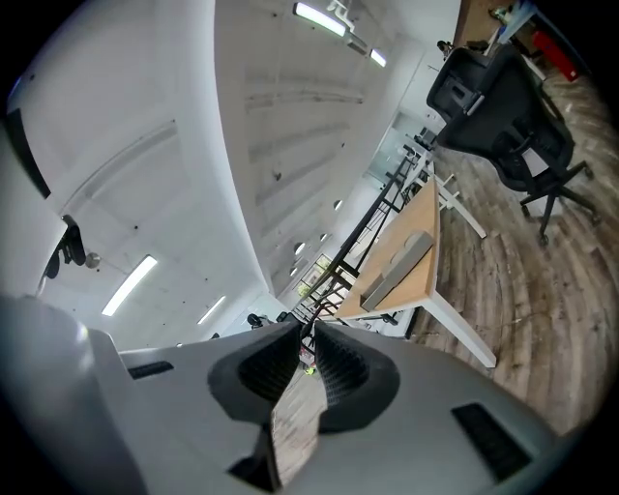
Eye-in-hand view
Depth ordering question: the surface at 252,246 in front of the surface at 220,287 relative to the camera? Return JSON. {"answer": true}
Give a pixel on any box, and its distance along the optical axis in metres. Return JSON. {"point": [397, 258], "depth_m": 0.55}
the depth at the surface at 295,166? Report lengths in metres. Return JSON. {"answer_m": 4.11}
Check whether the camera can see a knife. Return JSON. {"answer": false}
